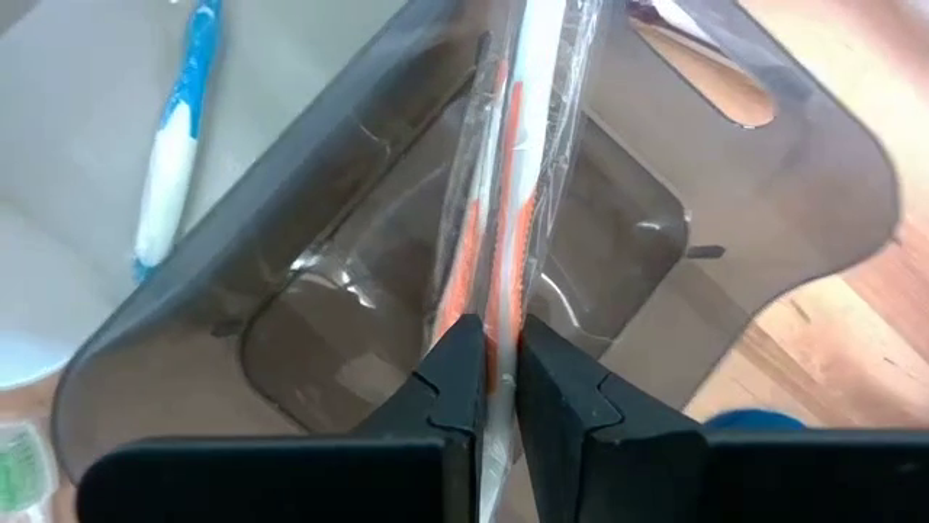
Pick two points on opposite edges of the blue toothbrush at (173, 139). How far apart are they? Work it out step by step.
Physical size ≈ 1.5 cm
Endpoints: (155, 136), (197, 144)
Apparent size = sqrt((197 - 155)^2 + (144 - 136)^2) = 43 px
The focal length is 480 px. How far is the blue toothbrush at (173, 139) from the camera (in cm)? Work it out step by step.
Distance from the camera = focal length * physical size / apparent size = 480 * 1.5 / 43 = 16.7 cm
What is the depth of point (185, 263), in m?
0.18
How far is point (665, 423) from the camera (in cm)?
6.1
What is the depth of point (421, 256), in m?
0.20
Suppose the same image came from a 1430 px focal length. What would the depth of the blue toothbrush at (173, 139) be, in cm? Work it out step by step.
Distance from the camera = focal length * physical size / apparent size = 1430 * 1.5 / 43 = 49.9 cm
